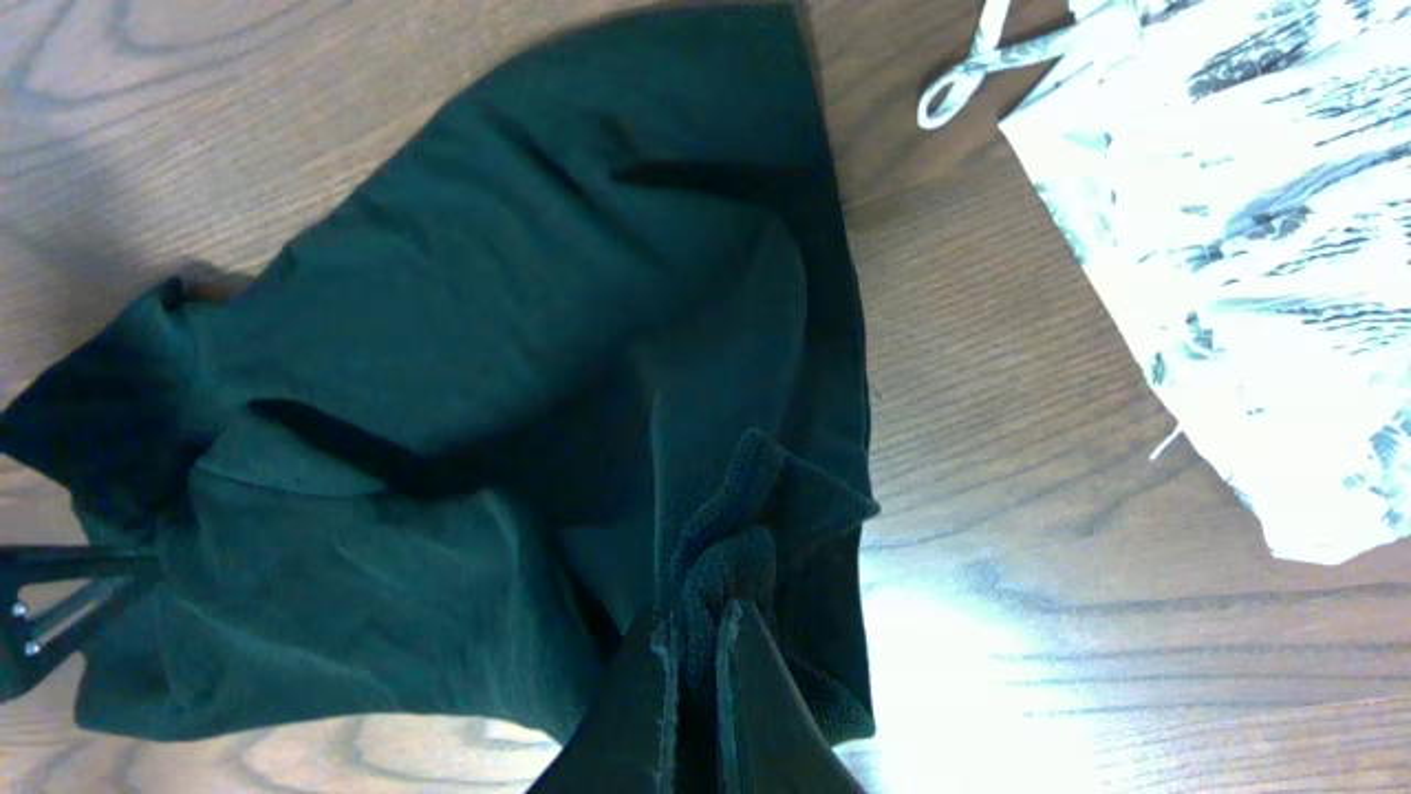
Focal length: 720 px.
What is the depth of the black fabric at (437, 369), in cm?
40.0
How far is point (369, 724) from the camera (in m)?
0.453
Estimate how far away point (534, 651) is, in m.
0.366
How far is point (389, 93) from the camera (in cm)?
39.2
